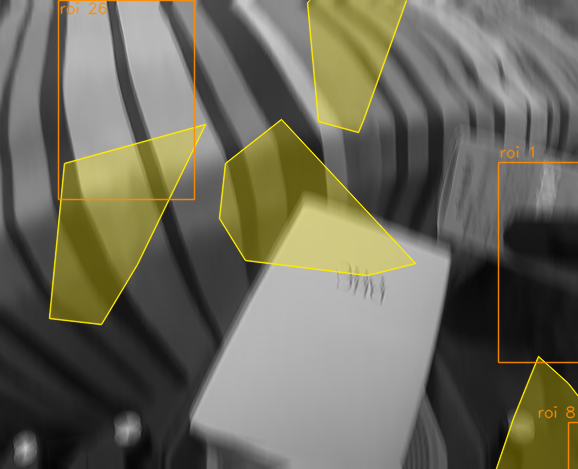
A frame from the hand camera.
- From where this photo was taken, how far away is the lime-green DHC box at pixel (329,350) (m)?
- 0.096 m.
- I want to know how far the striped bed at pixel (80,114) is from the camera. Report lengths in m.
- 0.162 m.
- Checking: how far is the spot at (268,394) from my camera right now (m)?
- 0.086 m.
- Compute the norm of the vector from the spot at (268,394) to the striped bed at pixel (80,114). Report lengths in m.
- 0.162 m.
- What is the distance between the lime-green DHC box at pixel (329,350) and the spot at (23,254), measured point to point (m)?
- 0.144 m.
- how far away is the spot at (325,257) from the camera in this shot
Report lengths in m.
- 0.114 m.
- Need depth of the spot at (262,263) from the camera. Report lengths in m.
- 0.218 m.
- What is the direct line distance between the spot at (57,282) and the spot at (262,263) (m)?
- 0.116 m.
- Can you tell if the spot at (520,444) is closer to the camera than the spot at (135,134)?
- Yes.
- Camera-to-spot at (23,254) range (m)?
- 0.141 m.
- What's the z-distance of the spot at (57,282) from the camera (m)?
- 0.155 m.
